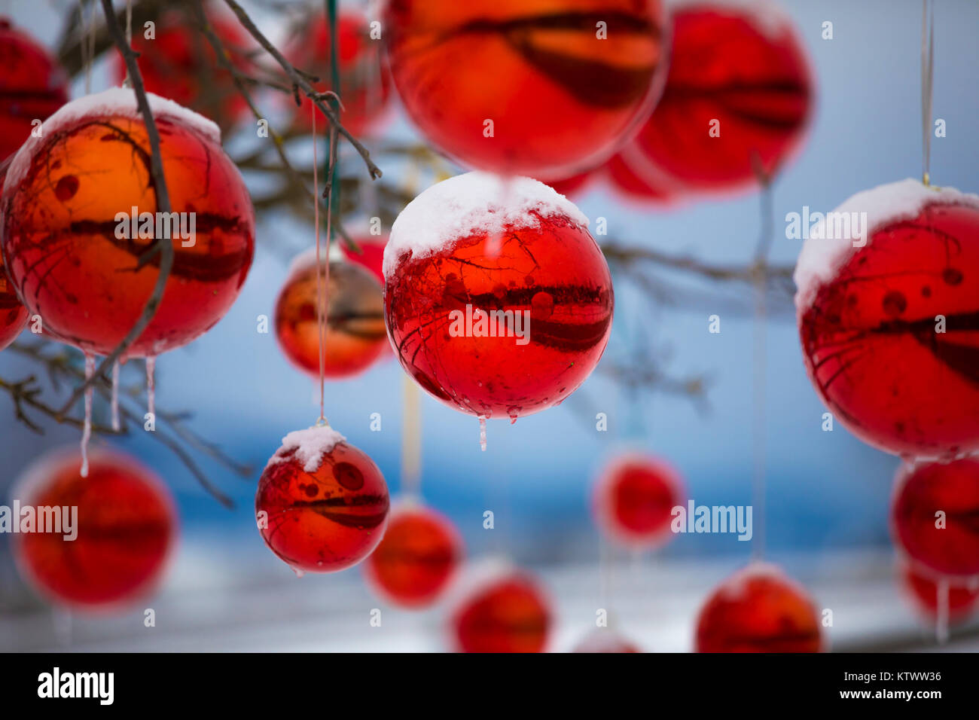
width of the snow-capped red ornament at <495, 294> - 10 cm
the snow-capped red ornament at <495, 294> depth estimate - 54 cm
